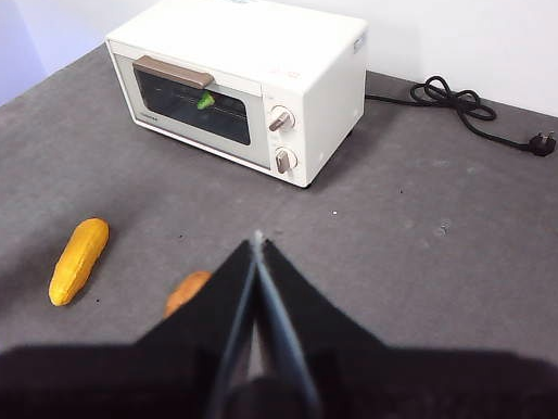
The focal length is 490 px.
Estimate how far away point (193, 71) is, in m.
0.704
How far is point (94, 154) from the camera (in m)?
0.868
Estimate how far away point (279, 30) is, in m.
0.728
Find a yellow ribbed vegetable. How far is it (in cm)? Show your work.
Location: (84, 248)
Edges: (54, 304), (99, 219)
Span in the image = √((99 − 54)² + (304 − 219)²) = 96 px
Real span ≈ 12.8 cm
Distance from the camera = focal length × real span / span in the image = 490 × 12.8 / 96 = 65.3 cm
